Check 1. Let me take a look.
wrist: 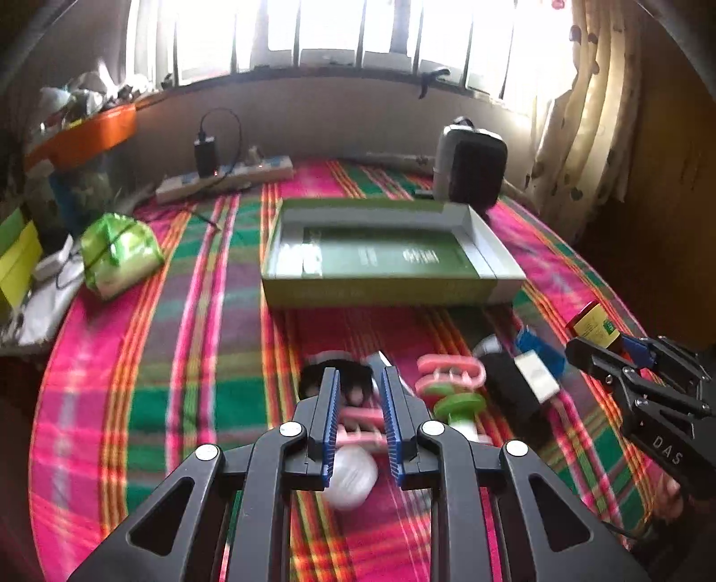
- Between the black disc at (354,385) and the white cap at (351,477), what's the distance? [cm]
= 5.8
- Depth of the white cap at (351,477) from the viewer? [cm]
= 11.8
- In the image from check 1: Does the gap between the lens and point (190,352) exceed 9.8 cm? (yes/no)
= yes
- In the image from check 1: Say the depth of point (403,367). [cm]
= 19.5
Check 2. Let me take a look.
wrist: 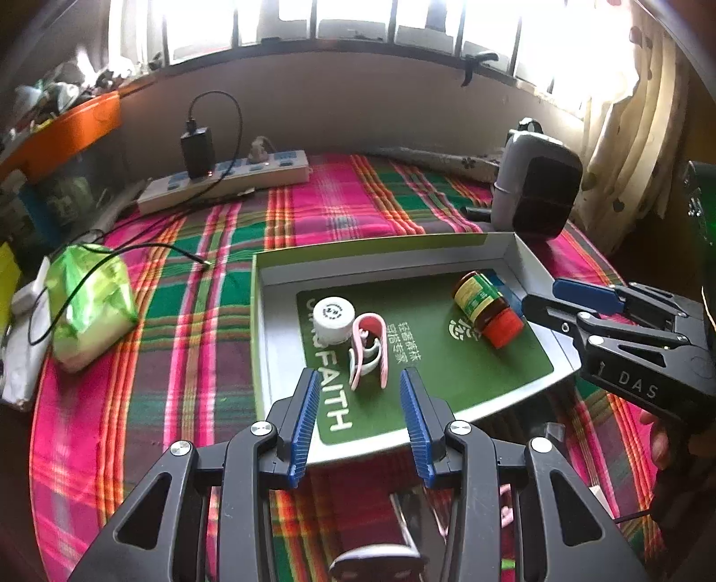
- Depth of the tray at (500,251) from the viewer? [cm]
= 25.0
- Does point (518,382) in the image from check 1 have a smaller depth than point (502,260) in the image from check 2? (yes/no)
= yes
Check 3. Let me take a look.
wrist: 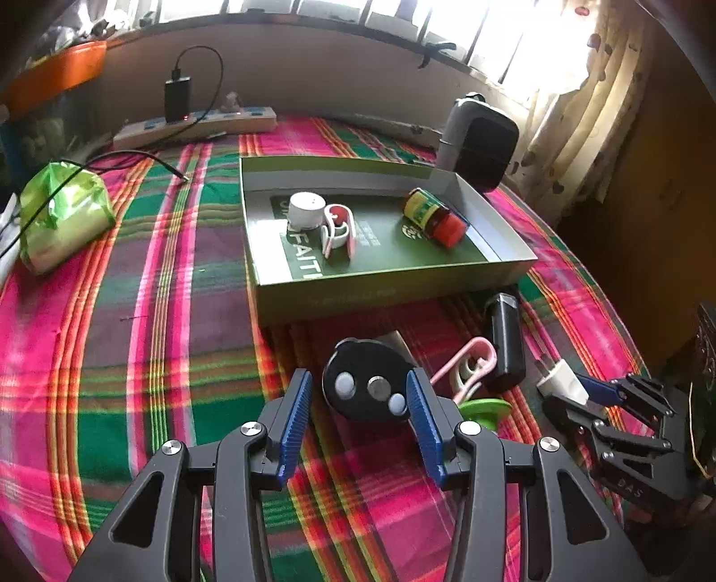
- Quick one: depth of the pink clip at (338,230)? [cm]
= 19.1
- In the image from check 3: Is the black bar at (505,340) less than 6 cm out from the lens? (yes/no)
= no
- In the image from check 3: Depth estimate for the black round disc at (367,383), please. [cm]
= 11.7
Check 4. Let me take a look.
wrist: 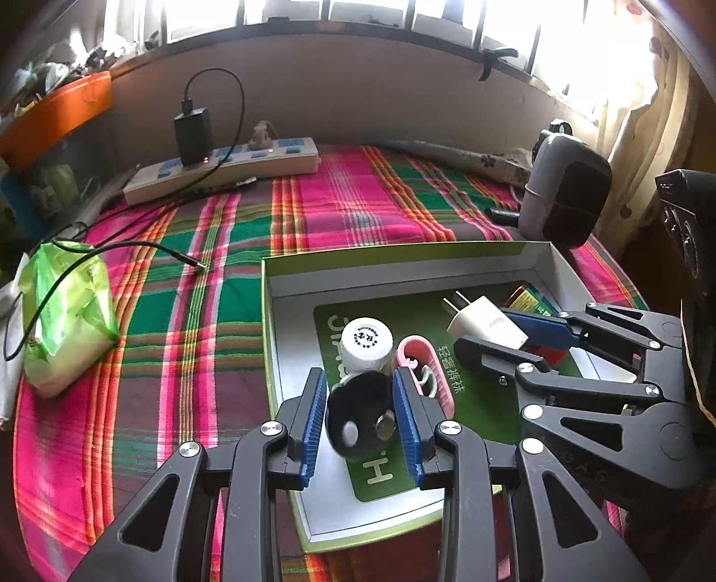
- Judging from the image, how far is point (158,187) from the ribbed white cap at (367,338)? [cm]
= 30.4
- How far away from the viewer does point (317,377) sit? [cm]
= 11.2
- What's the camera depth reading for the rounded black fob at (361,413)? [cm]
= 11.0
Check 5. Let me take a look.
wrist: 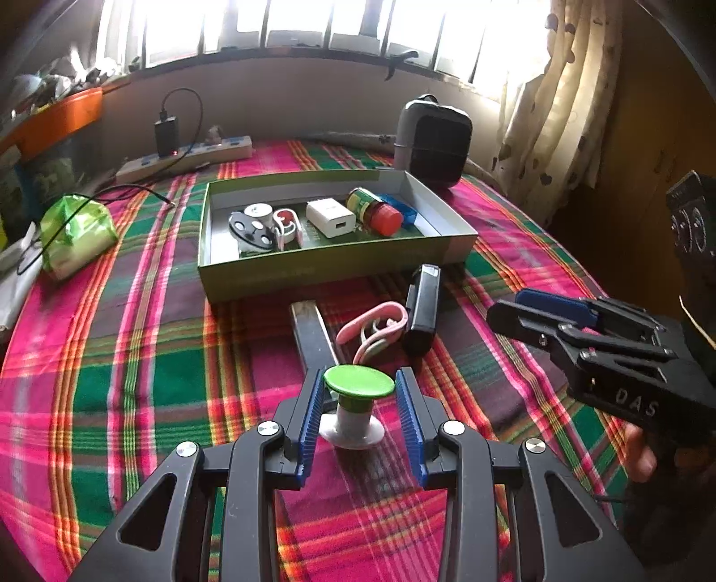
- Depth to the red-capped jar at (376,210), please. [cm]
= 25.3
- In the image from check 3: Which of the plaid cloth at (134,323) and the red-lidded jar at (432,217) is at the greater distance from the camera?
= red-lidded jar
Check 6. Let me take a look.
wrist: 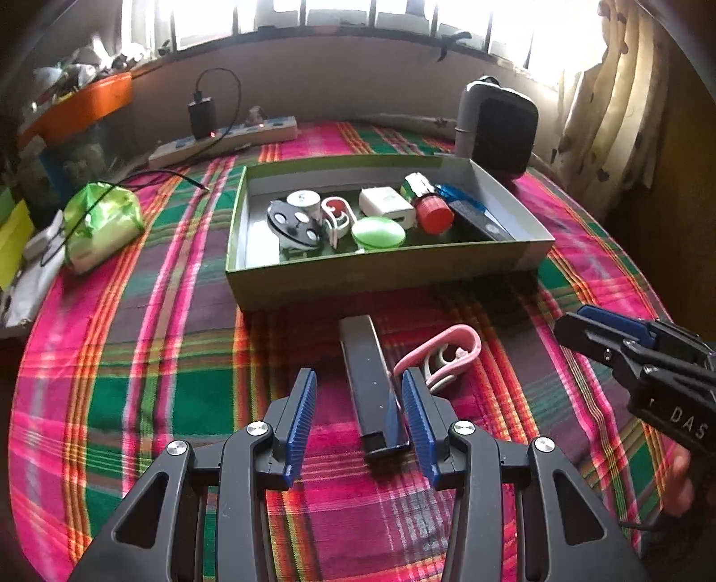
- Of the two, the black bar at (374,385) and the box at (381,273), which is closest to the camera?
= black bar
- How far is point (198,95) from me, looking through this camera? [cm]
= 29.0
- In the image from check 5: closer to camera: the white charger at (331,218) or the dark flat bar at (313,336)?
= dark flat bar
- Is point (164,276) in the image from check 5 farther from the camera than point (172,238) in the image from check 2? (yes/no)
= no
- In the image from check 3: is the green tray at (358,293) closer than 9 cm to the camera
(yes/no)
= no
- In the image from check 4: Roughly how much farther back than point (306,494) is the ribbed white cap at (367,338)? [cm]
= 3.6
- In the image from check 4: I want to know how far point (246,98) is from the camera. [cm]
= 32.6
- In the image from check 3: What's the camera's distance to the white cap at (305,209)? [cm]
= 18.8
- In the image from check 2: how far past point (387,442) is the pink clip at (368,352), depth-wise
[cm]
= 2.4
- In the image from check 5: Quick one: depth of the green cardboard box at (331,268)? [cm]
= 20.1
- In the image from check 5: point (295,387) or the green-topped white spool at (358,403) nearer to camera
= green-topped white spool at (358,403)
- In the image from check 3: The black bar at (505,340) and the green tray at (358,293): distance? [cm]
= 9.6
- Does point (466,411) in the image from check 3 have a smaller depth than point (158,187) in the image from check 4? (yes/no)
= yes
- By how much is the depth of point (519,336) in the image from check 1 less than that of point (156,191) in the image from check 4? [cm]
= 4.1
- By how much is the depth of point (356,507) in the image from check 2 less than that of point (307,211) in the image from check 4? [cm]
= 12.7
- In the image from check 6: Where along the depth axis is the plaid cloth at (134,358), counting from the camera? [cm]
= 13.2
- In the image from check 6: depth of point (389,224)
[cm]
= 17.0
